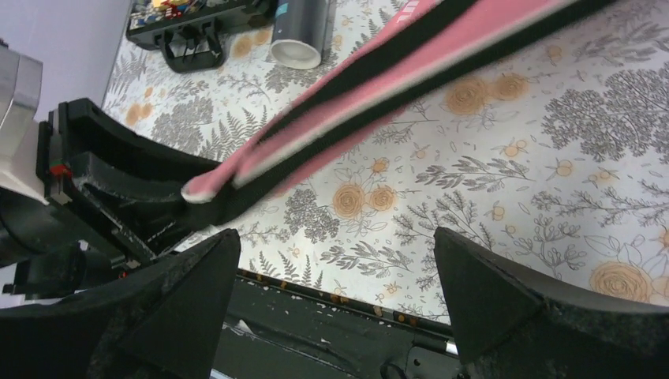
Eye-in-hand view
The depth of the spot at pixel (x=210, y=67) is 56.1 cm.
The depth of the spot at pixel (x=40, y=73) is 17.3 cm.
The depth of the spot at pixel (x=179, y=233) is 27.0 cm.
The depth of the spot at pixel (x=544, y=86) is 32.7 cm.
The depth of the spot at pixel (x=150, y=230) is 25.3 cm.
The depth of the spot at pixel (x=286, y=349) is 39.8 cm.
